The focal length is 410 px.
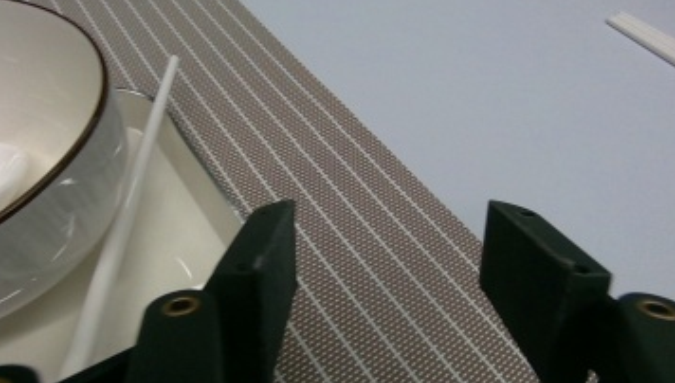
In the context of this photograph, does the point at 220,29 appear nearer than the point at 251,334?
No

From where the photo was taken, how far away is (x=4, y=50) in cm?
15.0

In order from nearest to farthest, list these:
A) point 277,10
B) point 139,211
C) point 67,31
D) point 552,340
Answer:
point 552,340, point 67,31, point 139,211, point 277,10

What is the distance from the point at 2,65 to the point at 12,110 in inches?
0.62

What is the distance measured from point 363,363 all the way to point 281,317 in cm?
7.0

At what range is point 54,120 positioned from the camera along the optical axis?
153 millimetres

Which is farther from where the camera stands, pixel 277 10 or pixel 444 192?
pixel 277 10

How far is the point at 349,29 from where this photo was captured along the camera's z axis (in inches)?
10.98

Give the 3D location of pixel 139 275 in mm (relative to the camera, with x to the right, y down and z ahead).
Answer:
(-74, 32, 156)

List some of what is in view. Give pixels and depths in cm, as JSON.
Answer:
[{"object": "bowl", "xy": [18, 156], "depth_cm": 15.9}, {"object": "chopstick", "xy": [127, 213], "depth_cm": 15.9}, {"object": "plate", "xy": [171, 234], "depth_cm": 16.8}]

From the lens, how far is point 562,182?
0.21 metres

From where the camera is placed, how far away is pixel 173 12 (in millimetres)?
271

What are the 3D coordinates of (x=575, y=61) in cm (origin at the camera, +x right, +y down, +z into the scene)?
(16.4, -8.9, 27.8)

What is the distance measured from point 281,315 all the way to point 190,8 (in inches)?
9.93

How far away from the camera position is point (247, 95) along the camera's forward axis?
228mm

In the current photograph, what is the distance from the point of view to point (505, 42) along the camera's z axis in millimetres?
285

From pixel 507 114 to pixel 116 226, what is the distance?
207 mm

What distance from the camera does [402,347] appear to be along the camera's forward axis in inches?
5.87
